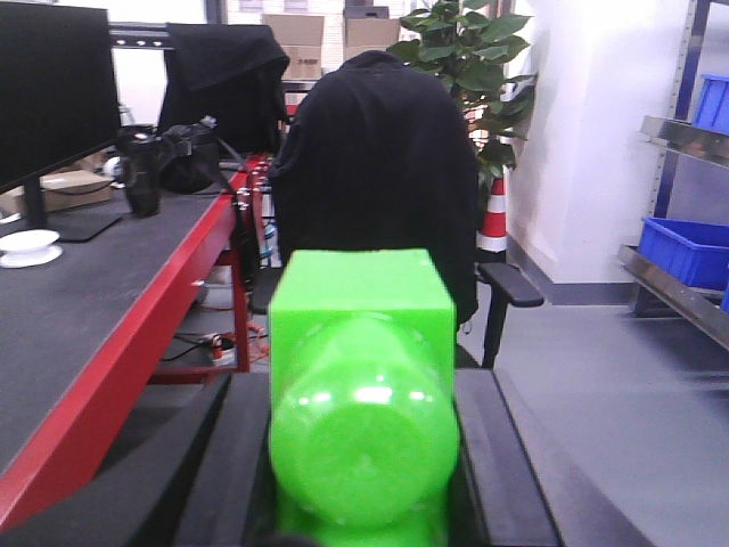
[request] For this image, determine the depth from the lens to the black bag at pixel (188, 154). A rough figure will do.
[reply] The black bag at pixel (188, 154) appears at a camera distance of 147 centimeters.
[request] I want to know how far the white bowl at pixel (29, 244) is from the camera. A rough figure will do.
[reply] Relative to the camera, the white bowl at pixel (29, 244) sits at a depth of 107 centimeters.
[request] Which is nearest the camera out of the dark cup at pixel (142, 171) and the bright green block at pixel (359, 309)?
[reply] Comparing how far the dark cup at pixel (142, 171) and the bright green block at pixel (359, 309) are from the camera, the nearer is the bright green block.
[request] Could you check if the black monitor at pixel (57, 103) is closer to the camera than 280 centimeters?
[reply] yes
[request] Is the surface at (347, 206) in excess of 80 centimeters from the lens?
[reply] yes
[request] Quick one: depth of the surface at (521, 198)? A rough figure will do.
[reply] From the viewpoint of this photo, the surface at (521, 198) is 287 centimeters away.
